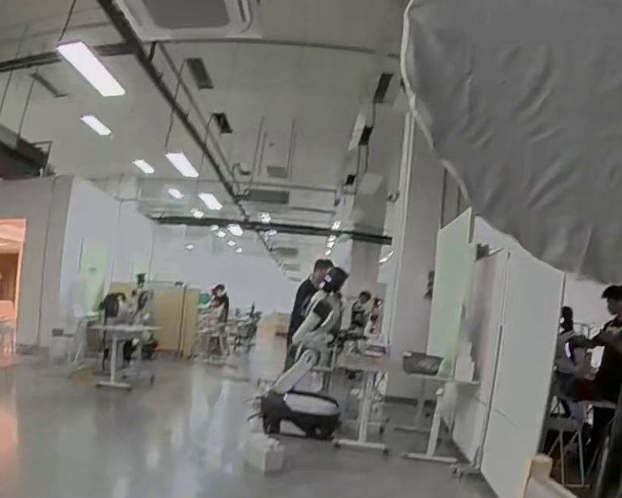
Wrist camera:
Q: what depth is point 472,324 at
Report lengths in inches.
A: 147.6
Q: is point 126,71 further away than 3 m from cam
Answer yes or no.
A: Yes
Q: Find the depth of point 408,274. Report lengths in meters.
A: 5.604
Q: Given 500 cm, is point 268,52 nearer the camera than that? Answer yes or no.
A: No
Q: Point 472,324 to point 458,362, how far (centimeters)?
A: 49.2
